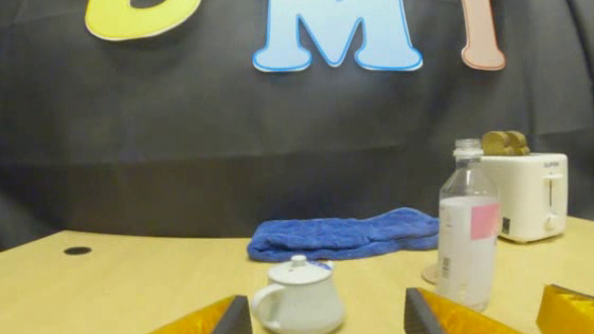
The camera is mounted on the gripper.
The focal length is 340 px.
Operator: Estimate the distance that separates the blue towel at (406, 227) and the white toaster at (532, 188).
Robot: ~23.6 centimeters.
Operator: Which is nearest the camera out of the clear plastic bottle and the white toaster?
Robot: The clear plastic bottle.
